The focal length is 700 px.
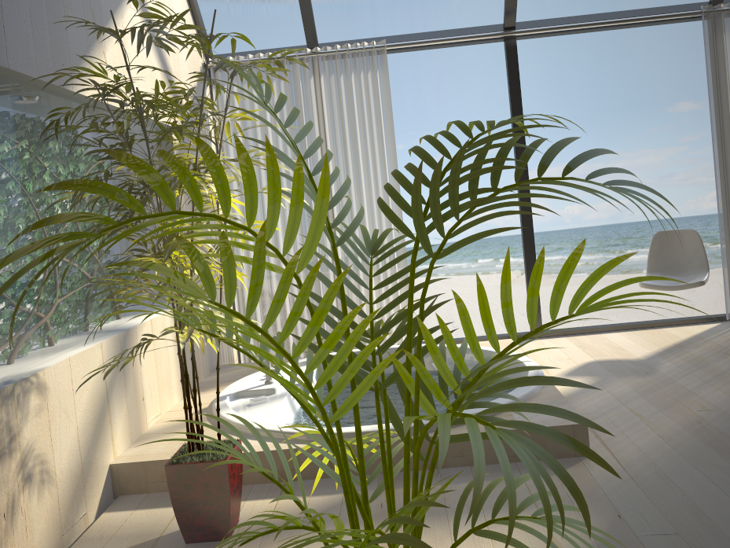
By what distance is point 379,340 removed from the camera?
0.98m

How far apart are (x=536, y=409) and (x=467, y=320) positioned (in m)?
0.18

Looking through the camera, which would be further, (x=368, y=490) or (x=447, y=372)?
(x=368, y=490)

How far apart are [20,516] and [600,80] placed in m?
14.2

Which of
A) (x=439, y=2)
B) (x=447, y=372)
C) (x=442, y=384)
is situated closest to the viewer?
(x=447, y=372)

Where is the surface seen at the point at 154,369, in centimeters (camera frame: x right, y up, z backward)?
(-98, -44, -327)

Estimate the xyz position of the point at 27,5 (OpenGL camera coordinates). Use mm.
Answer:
(-1153, 917, -2332)

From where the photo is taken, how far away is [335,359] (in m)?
1.01

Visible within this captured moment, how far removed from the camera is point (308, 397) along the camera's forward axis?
3.49 feet

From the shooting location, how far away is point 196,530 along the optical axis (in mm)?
2256

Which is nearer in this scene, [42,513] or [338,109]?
[42,513]

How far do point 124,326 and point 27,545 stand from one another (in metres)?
1.11

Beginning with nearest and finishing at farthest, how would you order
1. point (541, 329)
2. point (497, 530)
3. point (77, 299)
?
1. point (541, 329)
2. point (497, 530)
3. point (77, 299)

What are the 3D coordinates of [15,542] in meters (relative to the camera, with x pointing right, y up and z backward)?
(-1.01, -0.77, -2.07)

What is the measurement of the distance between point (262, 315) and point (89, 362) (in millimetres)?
2159

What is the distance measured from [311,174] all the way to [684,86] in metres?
14.6

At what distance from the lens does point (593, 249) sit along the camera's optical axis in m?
14.6

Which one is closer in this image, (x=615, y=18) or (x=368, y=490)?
(x=368, y=490)

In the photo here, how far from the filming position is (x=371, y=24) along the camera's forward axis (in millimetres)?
14530

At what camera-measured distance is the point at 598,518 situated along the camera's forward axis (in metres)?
2.15

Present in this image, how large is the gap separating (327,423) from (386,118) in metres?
3.78

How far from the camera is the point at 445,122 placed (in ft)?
48.4

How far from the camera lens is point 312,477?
8.84ft
